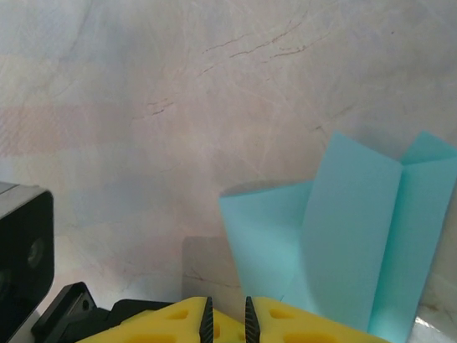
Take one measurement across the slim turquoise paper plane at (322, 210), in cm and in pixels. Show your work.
Actual size ≈ 5.6 cm
Endpoints: (260, 191), (436, 246)
Size in pixels = √((436 − 260)² + (246 − 191)²) = 184 px
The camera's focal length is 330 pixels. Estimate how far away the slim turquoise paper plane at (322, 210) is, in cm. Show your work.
Depth = focal length × actual size / size in pixels = 330 × 5.6 / 184 = 10.0 cm
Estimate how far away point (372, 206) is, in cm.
9.2
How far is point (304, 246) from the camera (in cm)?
11.1
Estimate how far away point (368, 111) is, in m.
0.088
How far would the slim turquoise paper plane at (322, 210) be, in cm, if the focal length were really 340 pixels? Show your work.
Depth = focal length × actual size / size in pixels = 340 × 5.6 / 184 = 10.3 cm
